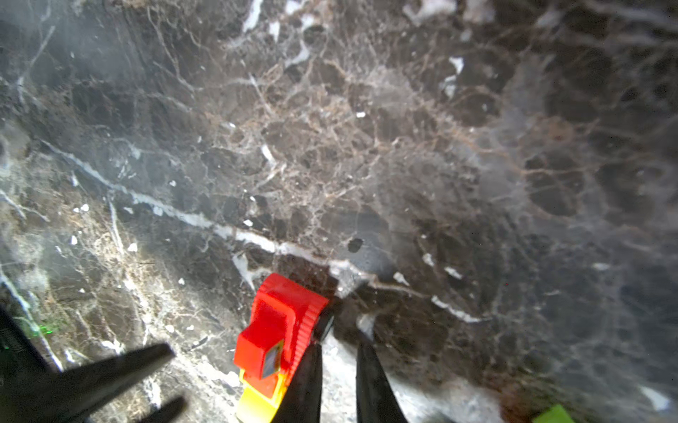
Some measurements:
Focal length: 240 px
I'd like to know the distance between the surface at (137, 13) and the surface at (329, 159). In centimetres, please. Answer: Roughly 13.7 cm
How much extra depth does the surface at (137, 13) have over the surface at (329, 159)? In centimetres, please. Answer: Roughly 3.0 cm
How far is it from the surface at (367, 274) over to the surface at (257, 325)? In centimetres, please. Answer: Roughly 4.8 cm
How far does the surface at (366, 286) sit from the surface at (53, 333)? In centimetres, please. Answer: Roughly 28.8 cm
